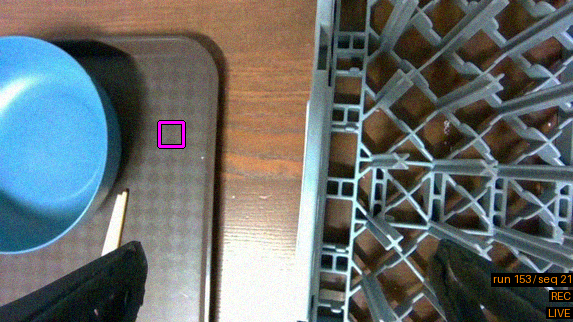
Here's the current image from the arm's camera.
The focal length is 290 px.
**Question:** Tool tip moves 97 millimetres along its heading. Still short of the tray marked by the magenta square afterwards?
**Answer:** yes

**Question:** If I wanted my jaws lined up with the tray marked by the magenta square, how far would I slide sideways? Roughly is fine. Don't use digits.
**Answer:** one hundred sixteen millimetres to the left

